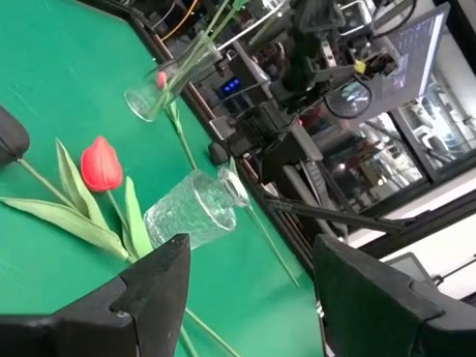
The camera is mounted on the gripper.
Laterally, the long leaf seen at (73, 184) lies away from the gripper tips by 11.9 centimetres to the left.
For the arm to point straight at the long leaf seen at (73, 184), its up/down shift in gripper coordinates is 3.1 centimetres down.
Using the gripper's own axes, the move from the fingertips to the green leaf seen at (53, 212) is 12.7 centimetres to the left, 4.5 centimetres down and 12.8 centimetres forward.
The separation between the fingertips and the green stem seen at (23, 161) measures 20.9 centimetres.
